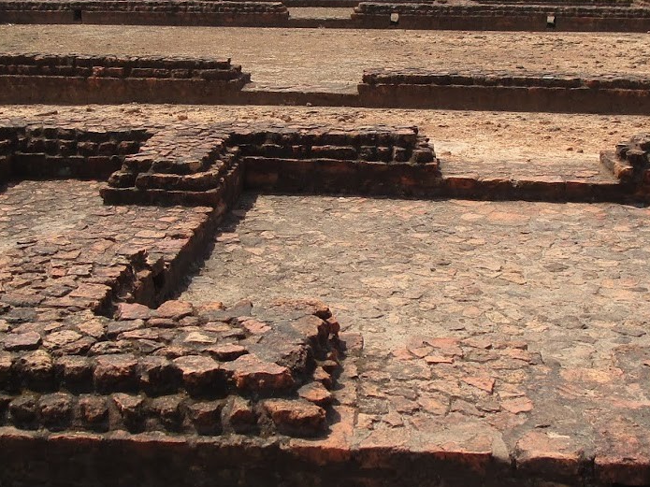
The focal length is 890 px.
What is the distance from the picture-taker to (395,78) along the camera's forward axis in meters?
10.1

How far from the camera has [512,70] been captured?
423 inches

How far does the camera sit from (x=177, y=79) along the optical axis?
10439 mm

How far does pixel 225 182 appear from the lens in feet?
20.3

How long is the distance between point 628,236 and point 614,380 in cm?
243

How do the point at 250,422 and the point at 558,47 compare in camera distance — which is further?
the point at 558,47

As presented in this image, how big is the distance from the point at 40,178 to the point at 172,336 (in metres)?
4.08

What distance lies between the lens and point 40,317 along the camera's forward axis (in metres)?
3.59

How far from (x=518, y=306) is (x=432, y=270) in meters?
0.65

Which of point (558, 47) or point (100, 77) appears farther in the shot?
point (558, 47)

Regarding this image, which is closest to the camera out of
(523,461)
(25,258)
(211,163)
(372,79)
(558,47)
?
(523,461)

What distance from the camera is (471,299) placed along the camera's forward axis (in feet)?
15.4

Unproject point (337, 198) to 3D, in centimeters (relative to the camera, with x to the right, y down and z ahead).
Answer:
(9, -34, 662)

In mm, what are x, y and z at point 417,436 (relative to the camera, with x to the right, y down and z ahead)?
(318, 661, 3065)

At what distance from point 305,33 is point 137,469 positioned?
15.3m

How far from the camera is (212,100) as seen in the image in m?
10.3

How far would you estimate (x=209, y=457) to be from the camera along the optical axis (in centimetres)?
308

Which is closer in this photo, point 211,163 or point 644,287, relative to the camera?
point 644,287

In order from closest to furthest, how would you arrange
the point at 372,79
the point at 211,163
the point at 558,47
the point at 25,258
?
the point at 25,258 < the point at 211,163 < the point at 372,79 < the point at 558,47

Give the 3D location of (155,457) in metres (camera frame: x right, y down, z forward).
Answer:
(-0.58, 0.74, 3.10)

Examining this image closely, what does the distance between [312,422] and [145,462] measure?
0.60 metres

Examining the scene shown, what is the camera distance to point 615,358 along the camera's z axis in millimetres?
3825

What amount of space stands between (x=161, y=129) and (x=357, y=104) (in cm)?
354
